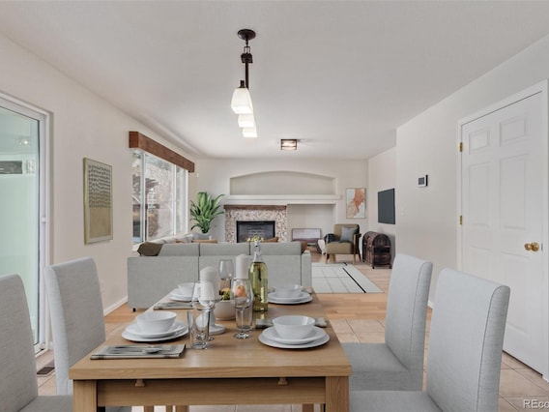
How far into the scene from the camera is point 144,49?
10.0 feet

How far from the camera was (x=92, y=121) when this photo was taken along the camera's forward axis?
423 cm

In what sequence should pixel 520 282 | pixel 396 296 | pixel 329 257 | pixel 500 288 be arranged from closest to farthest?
1. pixel 500 288
2. pixel 396 296
3. pixel 520 282
4. pixel 329 257

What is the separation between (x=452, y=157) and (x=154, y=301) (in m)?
3.59

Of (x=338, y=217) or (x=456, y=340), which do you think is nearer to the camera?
(x=456, y=340)

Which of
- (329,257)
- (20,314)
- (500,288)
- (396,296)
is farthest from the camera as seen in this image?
(329,257)

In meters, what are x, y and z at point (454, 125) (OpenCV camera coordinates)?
(1.88, -0.84, 4.19)

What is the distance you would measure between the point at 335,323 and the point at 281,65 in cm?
252

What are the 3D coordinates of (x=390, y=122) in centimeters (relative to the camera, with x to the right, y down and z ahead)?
(161, -117, 562)

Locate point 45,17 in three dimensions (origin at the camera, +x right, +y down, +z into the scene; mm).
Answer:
(-1444, -1188, 2558)

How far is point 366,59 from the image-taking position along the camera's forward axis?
327 cm

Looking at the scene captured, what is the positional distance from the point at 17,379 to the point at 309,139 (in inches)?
238

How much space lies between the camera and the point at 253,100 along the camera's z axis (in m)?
4.50

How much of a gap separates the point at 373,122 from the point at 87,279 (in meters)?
4.65

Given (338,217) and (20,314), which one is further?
(338,217)

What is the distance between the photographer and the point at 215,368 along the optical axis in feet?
3.77

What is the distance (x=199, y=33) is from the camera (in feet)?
9.09

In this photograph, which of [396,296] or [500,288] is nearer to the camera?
[500,288]

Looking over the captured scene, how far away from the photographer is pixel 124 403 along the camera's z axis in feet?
3.83

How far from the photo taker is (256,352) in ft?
4.16

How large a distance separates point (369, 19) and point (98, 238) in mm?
3381

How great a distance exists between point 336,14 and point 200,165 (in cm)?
736

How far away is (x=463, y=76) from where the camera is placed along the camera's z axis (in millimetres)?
3673
